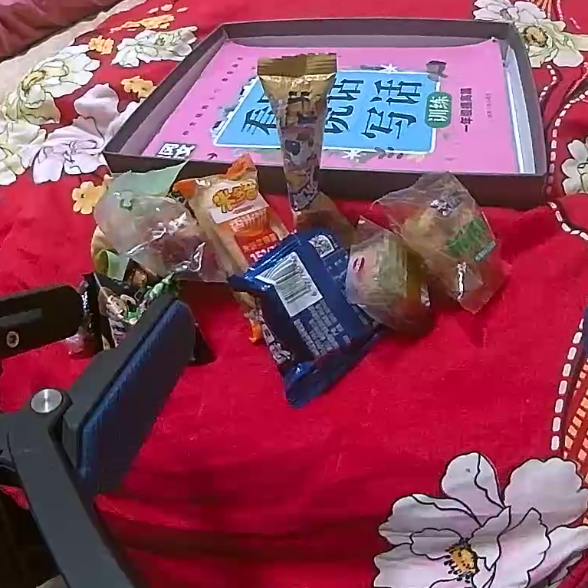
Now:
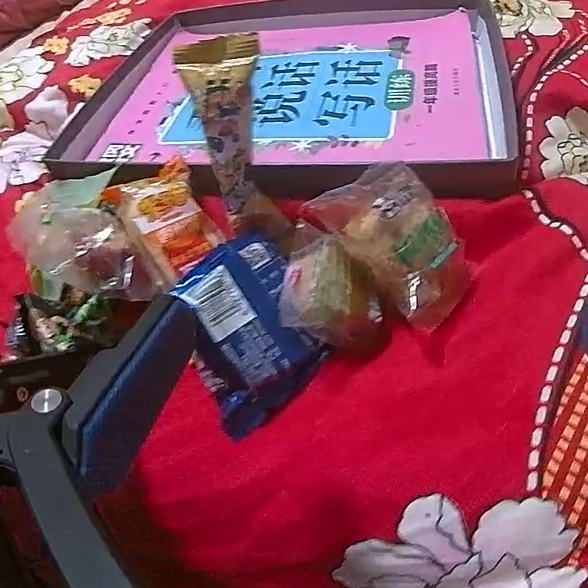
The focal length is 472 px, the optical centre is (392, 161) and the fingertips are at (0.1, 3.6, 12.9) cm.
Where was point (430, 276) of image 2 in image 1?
[474, 267]
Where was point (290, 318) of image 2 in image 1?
[354, 299]
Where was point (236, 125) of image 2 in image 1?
[312, 132]
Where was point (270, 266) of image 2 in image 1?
[334, 255]
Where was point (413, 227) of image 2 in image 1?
[462, 226]
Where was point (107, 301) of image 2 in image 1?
[179, 282]
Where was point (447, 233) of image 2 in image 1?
[488, 233]
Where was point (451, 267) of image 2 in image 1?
[490, 262]
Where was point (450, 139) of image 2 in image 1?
[484, 156]
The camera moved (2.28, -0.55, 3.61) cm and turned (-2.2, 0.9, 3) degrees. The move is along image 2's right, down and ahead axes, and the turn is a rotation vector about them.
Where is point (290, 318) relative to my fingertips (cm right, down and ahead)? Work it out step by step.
Same point in image 1: (354, 299)
Lens distortion: too large to triangulate
Estimated depth ≈ 17.8 cm
Right of the camera ≈ -4.1 cm
Down from the camera ≈ 6.3 cm
Offset = (right, down, depth) - fingertips = (-4.1, 6.3, 17.8) - (0.1, 3.6, 12.9) = (-4.2, 2.7, 4.9) cm
Between the fingers? no
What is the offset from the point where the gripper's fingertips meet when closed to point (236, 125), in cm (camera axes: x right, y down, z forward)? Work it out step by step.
Same point in image 1: (312, 132)
Lens distortion: too large to triangulate
Estimated depth ≈ 19.4 cm
Right of the camera ≈ -6.7 cm
Down from the camera ≈ -1.5 cm
Offset = (right, down, depth) - fingertips = (-6.7, -1.5, 19.4) - (0.1, 3.6, 12.9) = (-6.8, -5.1, 6.5) cm
Between the fingers? no
